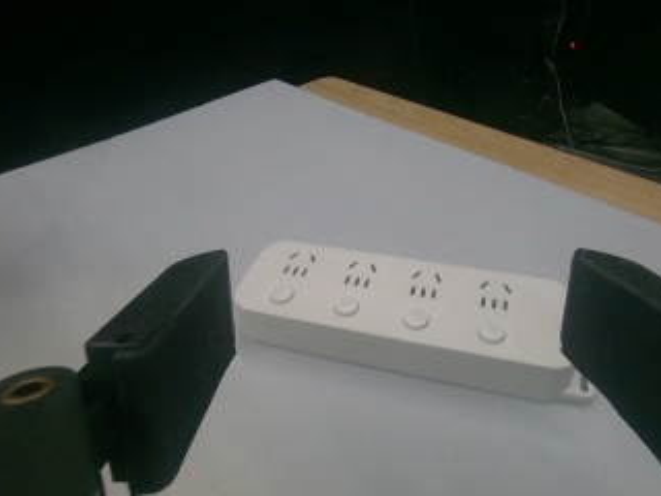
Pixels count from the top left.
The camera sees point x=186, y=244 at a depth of 15 inches.
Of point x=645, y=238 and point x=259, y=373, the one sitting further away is point x=645, y=238.
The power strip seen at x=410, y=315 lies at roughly 10 inches from the camera.
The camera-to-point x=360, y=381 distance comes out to 10 inches.
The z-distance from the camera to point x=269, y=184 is 17 inches.
